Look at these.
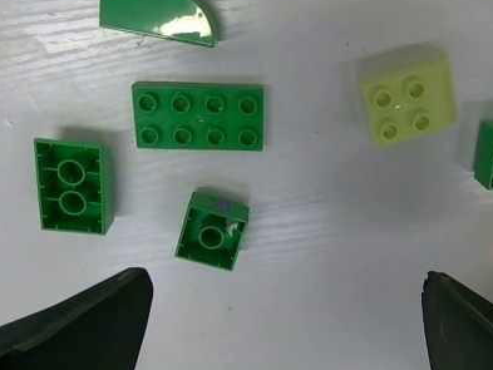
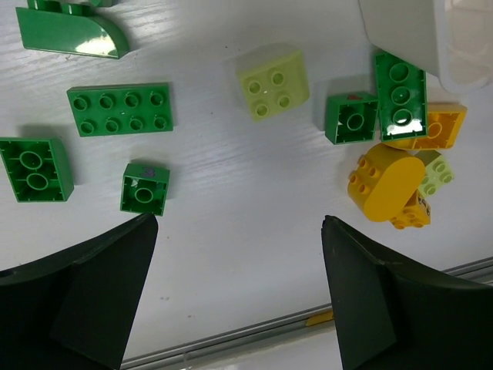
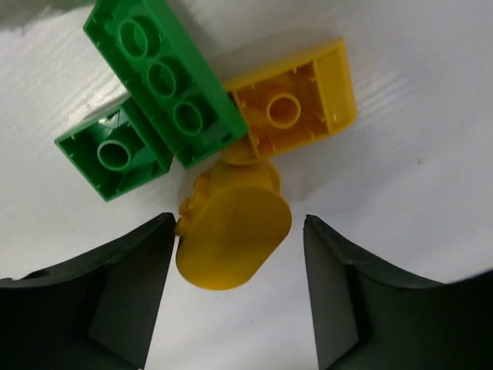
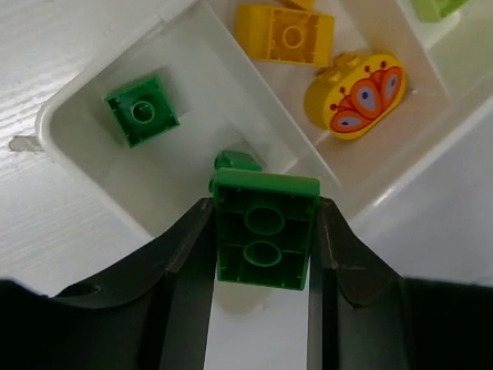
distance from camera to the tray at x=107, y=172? 193 millimeters
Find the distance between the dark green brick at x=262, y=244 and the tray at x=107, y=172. 85 millimeters
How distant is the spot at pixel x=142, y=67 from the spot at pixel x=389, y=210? 217 millimeters
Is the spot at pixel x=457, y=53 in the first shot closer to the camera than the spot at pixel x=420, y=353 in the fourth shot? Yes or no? No
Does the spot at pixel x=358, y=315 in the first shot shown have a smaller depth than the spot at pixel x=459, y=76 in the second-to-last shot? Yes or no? No
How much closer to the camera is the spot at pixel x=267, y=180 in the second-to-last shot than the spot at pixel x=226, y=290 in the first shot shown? 168 millimeters
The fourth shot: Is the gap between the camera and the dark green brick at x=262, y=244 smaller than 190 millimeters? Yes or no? Yes
